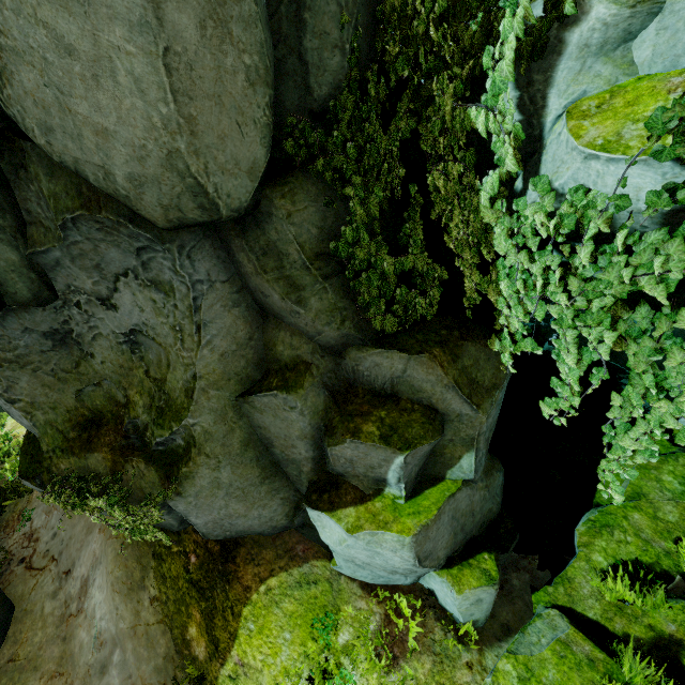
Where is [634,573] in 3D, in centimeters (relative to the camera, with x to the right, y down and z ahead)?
(542, 429, 636)

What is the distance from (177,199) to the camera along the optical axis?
3.92 metres

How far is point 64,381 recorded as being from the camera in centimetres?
575

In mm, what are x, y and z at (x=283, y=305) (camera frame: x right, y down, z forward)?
(-869, -540, 5008)

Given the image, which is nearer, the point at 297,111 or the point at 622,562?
the point at 297,111

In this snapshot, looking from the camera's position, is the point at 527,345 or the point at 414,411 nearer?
the point at 527,345

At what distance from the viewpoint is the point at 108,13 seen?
275 centimetres

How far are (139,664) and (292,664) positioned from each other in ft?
10.2

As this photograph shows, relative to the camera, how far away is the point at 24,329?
5305 millimetres

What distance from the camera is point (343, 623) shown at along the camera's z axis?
20.1ft

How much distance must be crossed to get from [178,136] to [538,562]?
9.43 m

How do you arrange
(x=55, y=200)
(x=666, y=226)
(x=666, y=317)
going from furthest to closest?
1. (x=55, y=200)
2. (x=666, y=317)
3. (x=666, y=226)

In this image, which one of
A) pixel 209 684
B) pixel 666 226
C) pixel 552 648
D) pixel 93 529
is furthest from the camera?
pixel 93 529

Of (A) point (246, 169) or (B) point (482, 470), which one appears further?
(B) point (482, 470)

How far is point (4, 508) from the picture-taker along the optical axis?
10.4 metres

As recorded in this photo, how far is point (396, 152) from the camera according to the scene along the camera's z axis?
540cm

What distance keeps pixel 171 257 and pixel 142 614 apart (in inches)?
274

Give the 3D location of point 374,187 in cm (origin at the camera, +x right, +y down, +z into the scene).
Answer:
(44, -213, 472)

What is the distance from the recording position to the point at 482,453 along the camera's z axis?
5.61m

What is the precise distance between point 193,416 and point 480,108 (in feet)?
18.1

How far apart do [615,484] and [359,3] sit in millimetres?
6203

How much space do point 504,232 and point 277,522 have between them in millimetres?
5996

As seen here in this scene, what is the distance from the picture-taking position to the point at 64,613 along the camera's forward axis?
307 inches
